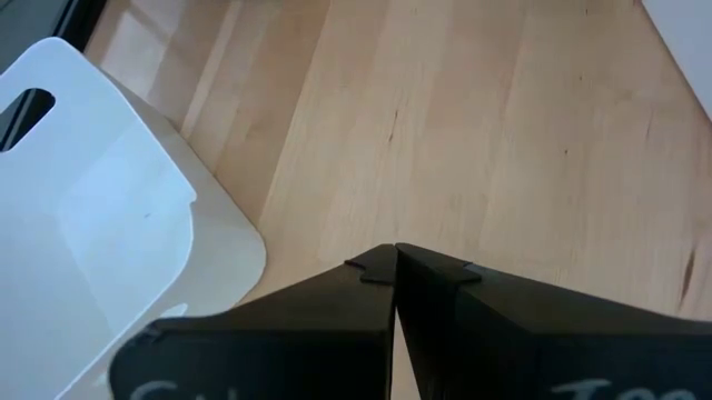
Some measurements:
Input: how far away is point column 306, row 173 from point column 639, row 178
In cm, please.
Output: roughly 20.0 centimeters
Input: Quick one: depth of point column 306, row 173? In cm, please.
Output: roughly 25.3 centimeters
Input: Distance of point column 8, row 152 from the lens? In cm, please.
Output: roughly 25.7 centimeters
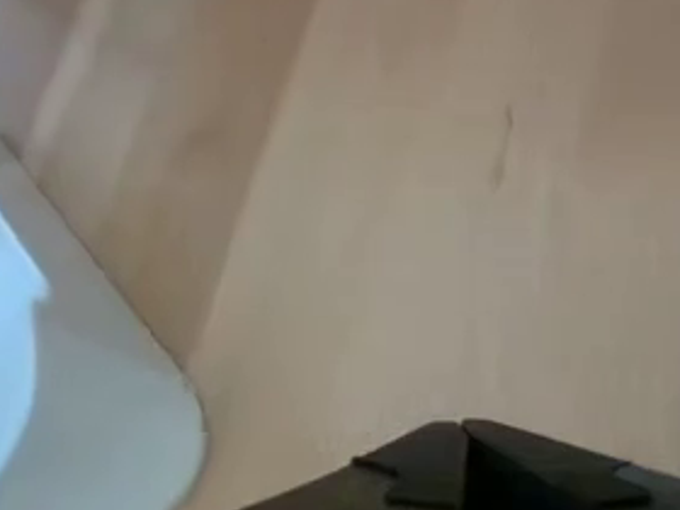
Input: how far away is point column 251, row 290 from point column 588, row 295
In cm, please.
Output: roughly 10.0 centimeters
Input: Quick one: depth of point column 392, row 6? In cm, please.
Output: roughly 26.8 centimeters
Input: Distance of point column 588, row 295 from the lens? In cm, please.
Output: roughly 20.7 centimeters
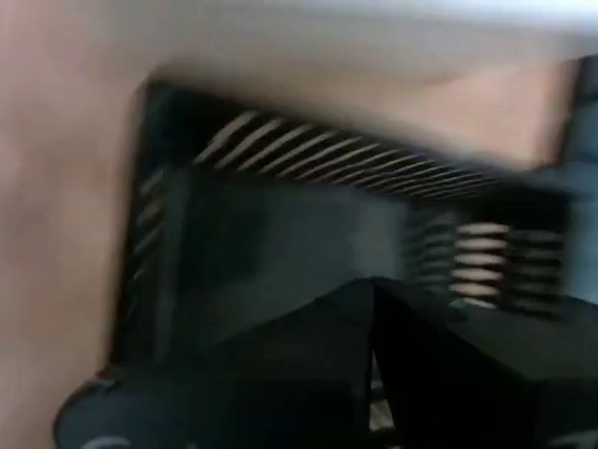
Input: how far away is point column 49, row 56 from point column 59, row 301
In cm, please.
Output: roughly 7.2 centimeters
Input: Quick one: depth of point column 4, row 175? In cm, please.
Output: roughly 11.9 centimeters
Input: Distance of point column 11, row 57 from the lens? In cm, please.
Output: roughly 11.7 centimeters
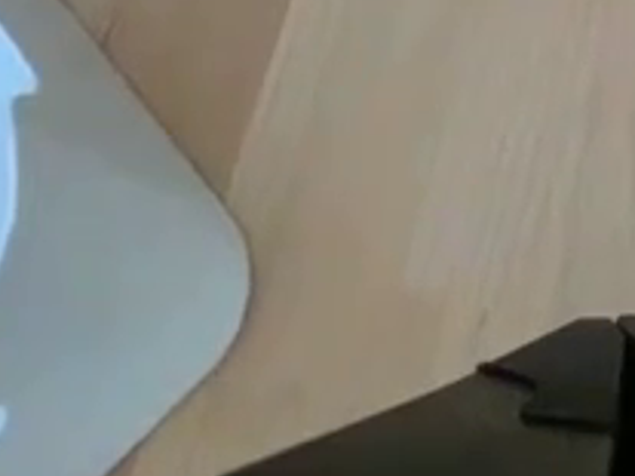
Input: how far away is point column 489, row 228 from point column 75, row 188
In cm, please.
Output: roughly 8.5 centimeters
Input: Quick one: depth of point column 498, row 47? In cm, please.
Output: roughly 22.0 centimeters
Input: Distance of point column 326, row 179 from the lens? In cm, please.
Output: roughly 23.1 centimeters
